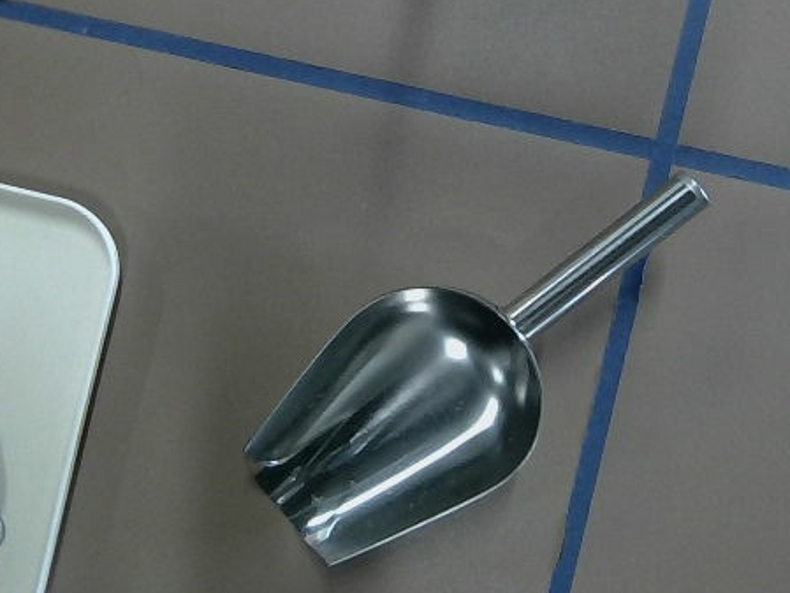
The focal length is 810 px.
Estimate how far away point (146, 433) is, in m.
0.401
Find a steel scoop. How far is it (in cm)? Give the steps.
Pixel: (412, 416)
Edge pixels: (285, 514), (695, 183)
Apparent span = √((695 − 285)² + (514 − 183)²) = 527 px
Actual span ≈ 23.6 cm
Distance = focal length × actual span ÷ apparent span = 810 × 23.6 ÷ 527 = 36.3 cm
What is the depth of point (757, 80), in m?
0.381
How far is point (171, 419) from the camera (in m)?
0.400
